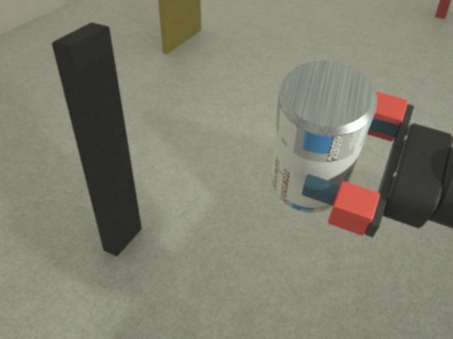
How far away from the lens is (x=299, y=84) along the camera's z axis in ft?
1.007

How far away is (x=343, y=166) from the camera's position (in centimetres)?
32.7

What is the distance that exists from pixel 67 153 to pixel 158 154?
0.362m

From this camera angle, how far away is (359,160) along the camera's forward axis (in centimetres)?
177.8

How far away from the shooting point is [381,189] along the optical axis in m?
0.321

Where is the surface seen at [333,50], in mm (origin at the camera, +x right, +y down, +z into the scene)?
(614, -683, 2580)

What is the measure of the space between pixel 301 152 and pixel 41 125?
1.863 meters

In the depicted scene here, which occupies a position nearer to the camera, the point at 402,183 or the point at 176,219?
the point at 402,183

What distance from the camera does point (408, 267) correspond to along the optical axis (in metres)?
1.367

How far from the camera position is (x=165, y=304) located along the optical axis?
4.130 ft

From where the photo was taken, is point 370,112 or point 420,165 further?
point 420,165

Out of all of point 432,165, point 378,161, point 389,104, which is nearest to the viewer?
point 432,165

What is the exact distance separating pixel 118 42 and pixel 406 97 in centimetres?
162.4

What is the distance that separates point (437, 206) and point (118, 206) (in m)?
1.102

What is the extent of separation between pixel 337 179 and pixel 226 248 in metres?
1.109

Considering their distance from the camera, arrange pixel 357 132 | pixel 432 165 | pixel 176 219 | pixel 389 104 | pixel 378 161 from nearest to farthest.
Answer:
pixel 357 132
pixel 432 165
pixel 389 104
pixel 176 219
pixel 378 161

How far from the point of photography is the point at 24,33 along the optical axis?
2.742 m

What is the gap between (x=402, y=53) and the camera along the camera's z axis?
255.6 centimetres

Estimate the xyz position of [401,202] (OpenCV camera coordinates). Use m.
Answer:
(0.120, 0.023, 0.310)

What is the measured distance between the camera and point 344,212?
0.311m

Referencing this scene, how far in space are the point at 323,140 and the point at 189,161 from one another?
1.487 m

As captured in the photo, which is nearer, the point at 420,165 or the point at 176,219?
the point at 420,165

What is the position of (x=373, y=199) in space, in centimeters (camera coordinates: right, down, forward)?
(10.1, 2.1, 31.1)
